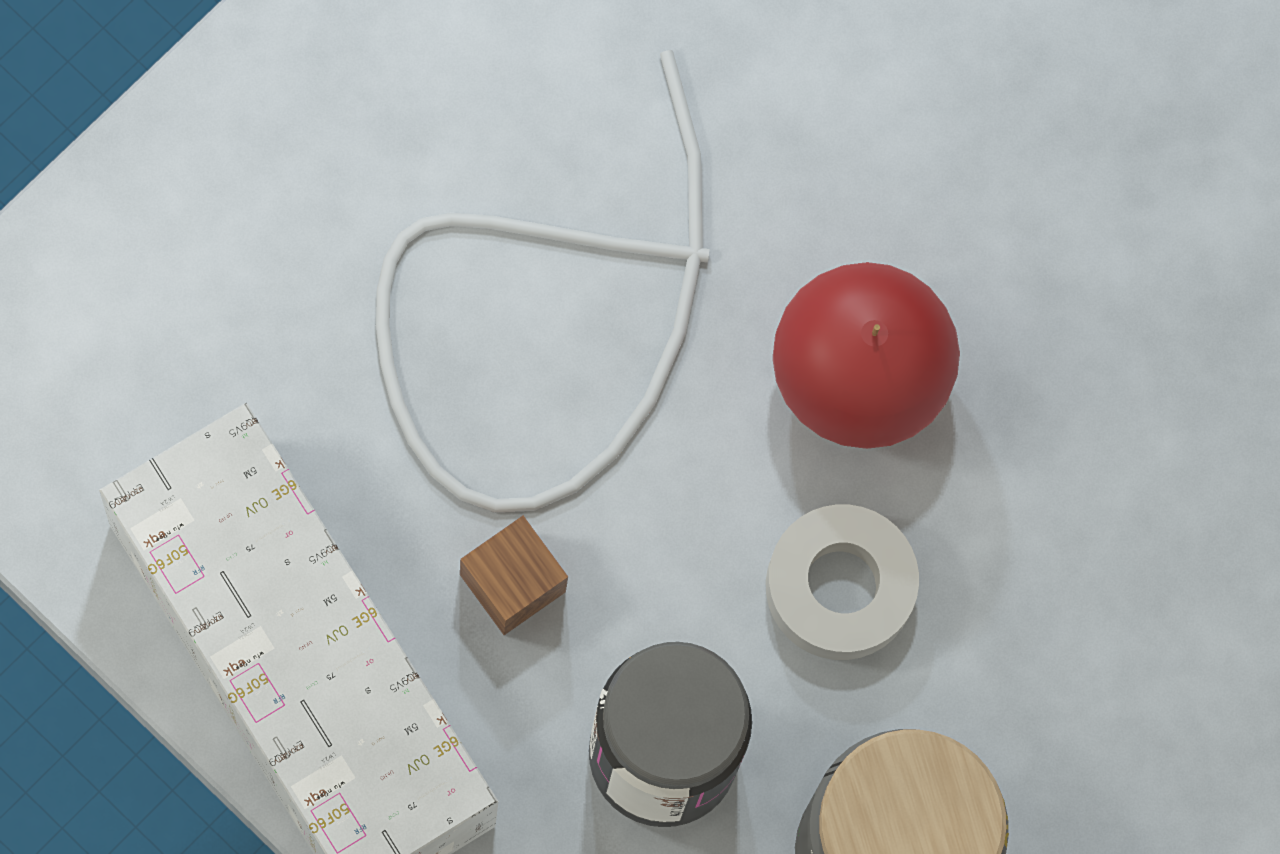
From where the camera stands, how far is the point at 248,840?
273.6 centimetres

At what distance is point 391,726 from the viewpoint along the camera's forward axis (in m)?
1.896

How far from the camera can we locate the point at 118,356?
2002 millimetres

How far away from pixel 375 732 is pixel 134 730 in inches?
34.57

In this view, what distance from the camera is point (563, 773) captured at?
196.7cm

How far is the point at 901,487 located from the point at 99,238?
0.377 metres

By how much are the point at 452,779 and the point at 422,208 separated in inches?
11.09

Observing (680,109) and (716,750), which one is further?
(680,109)

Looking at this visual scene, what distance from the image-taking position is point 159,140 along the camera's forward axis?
202.6 centimetres

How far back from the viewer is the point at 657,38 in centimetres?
205.0

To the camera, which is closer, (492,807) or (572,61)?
(492,807)

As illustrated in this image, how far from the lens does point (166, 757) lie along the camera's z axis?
2.745 meters

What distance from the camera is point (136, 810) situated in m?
2.737

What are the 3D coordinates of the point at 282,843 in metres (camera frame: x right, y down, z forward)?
(-0.156, 0.181, 1.953)

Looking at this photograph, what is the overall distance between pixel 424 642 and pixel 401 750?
3.71 inches

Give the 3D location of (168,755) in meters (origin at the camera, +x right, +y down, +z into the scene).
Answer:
(-0.289, 0.201, 2.746)
